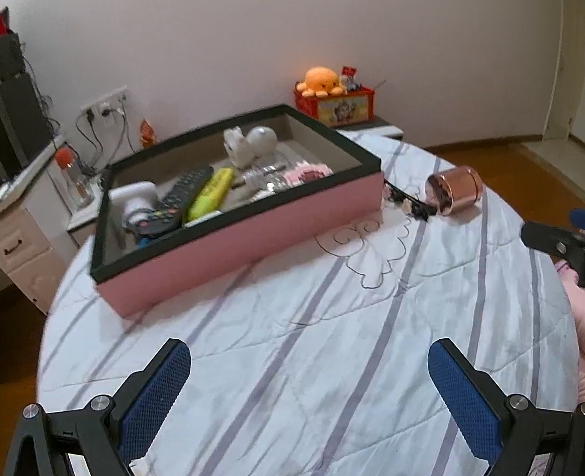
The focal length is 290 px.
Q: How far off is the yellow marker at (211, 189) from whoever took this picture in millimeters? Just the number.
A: 324
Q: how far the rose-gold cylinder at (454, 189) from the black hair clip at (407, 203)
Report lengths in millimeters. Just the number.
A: 53
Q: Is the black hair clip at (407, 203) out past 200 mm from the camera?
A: yes
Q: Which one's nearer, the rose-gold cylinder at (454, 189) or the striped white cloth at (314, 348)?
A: striped white cloth
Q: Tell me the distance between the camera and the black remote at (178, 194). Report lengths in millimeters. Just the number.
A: 308
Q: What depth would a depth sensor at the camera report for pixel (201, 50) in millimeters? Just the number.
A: 994
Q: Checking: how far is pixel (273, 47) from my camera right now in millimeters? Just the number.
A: 1085
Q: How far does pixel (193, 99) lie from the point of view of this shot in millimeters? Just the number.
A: 1124
